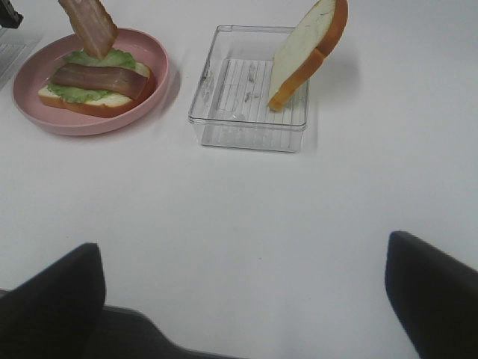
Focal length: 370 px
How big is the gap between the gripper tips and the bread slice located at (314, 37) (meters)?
0.351 meters
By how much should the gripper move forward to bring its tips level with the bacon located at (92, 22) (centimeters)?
35.5 centimeters
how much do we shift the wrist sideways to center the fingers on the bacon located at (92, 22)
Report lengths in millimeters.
158 millimeters left
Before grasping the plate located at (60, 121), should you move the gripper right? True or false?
false
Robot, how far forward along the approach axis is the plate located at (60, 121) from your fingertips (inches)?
14.6 inches
